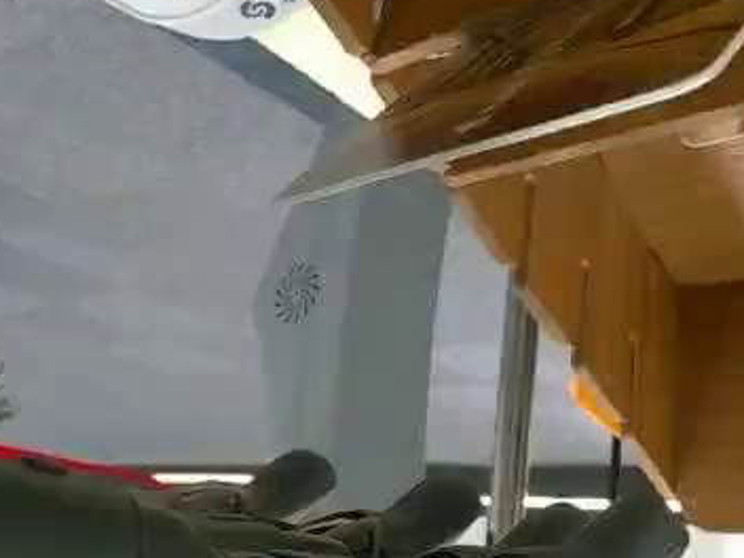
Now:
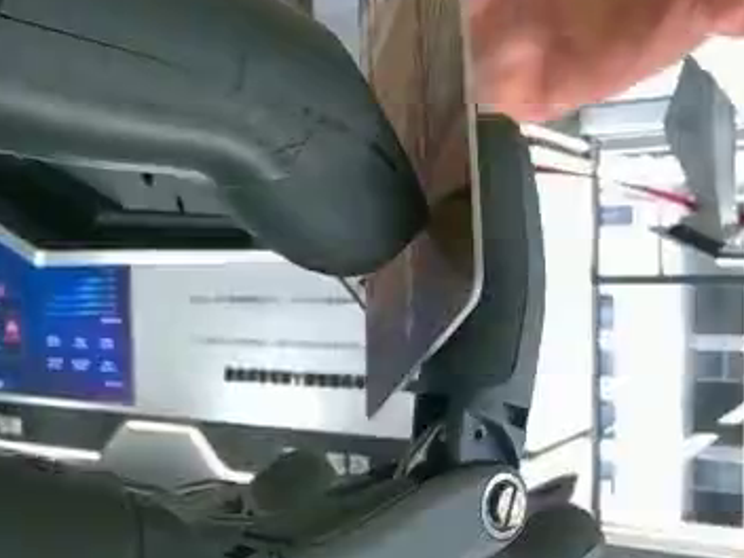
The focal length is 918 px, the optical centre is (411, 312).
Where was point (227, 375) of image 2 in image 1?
out of view
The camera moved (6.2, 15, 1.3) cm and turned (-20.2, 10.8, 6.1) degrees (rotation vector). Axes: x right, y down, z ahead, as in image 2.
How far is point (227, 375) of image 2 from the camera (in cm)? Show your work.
Match in image 1: out of view, so can't triangulate
Estimated depth ≈ 629.3 cm
